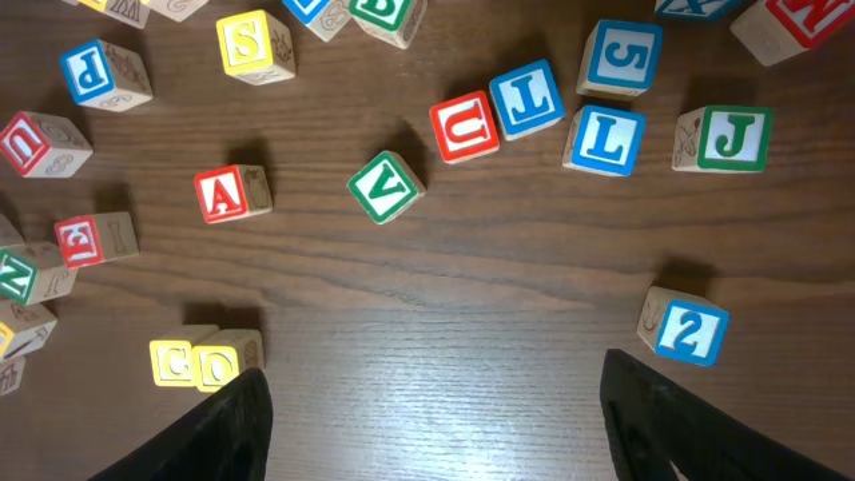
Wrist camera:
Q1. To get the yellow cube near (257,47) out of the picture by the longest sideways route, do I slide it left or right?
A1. right

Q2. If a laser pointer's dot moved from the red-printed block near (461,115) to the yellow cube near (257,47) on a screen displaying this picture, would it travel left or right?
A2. left

